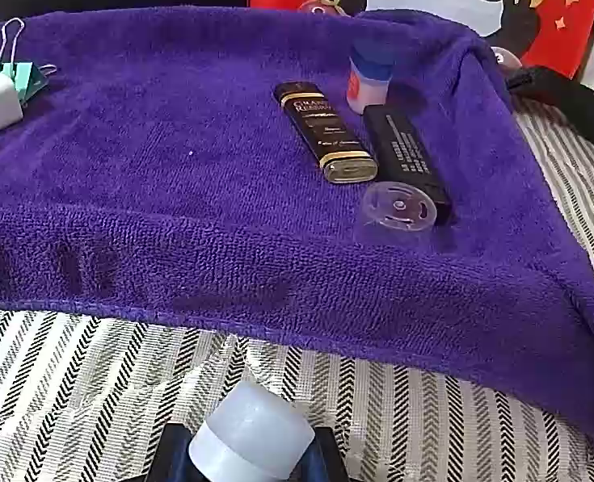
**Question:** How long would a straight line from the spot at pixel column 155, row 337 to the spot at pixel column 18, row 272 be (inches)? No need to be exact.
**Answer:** 2 in.

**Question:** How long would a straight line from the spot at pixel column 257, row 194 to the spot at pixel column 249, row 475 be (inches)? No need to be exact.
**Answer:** 5 in.

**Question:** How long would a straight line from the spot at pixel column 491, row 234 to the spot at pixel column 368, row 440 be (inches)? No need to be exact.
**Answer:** 4 in.

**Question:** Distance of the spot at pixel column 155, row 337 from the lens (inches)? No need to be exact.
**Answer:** 6 in.

